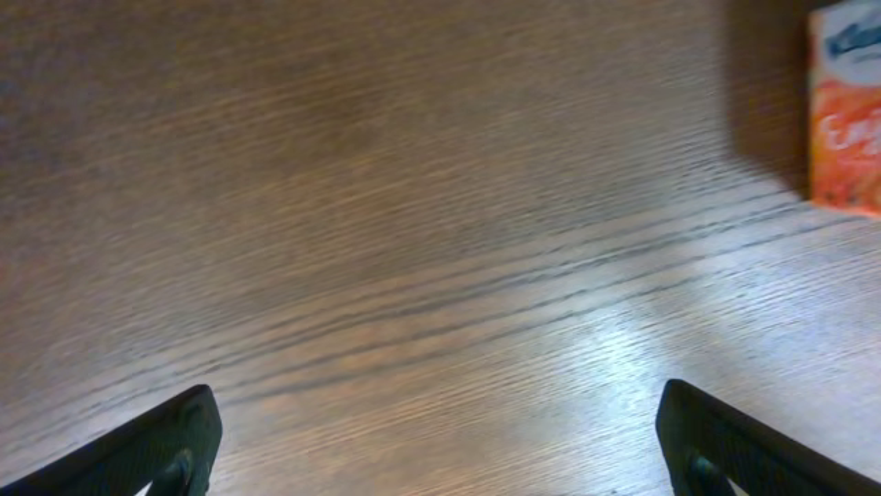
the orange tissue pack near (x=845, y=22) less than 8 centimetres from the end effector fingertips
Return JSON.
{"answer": false}
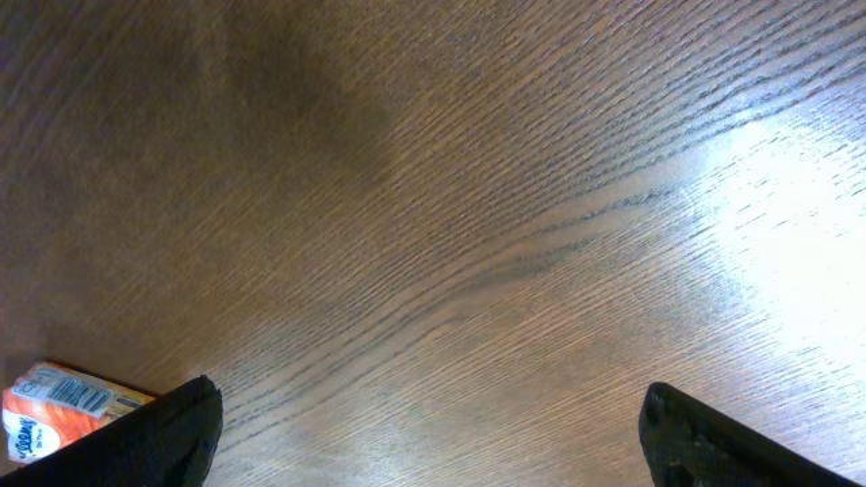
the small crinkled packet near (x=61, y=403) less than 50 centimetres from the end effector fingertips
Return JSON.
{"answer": true}
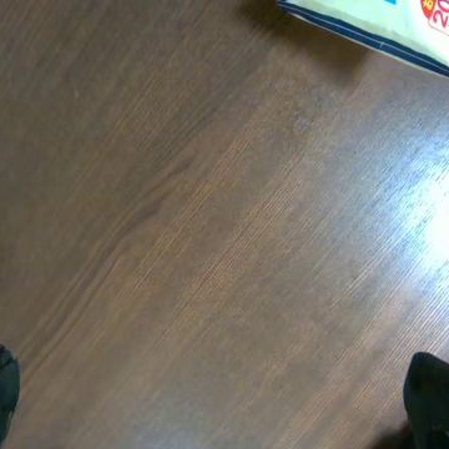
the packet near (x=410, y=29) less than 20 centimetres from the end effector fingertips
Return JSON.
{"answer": false}
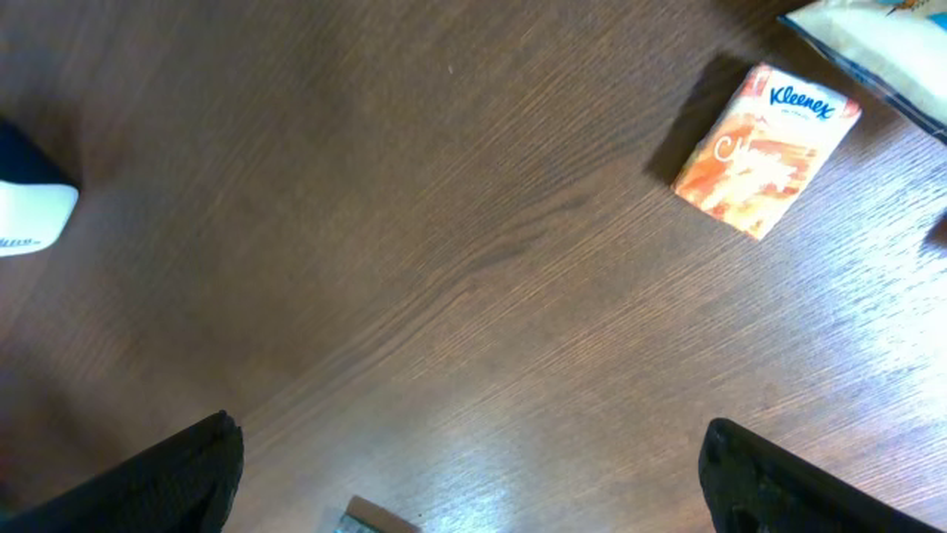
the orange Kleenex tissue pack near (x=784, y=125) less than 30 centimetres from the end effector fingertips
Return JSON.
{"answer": true}
